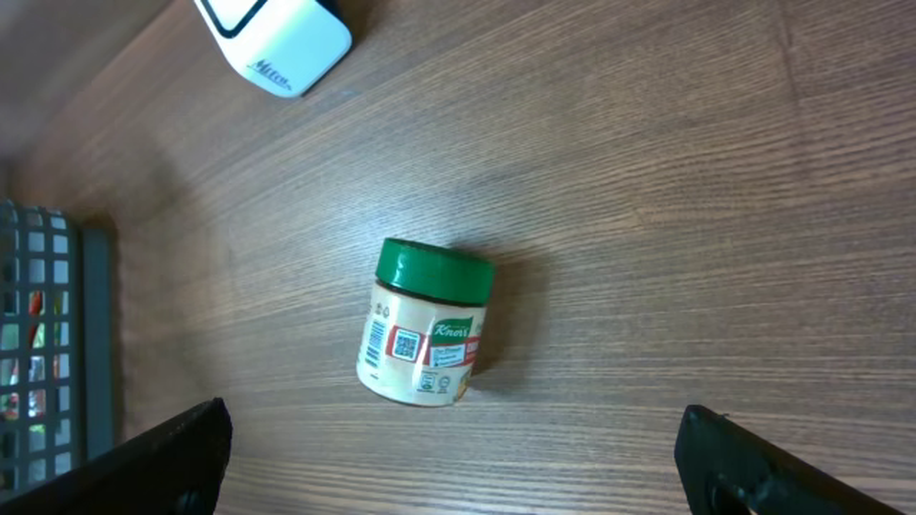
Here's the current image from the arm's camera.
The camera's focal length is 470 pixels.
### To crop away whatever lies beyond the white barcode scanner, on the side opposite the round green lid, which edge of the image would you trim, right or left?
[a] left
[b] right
[a]

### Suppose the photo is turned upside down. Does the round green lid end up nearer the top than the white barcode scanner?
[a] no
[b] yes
[b]

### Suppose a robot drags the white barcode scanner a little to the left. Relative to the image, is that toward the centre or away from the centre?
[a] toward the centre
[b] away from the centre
[b]

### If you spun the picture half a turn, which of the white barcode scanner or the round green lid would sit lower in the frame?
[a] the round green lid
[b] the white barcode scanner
[b]

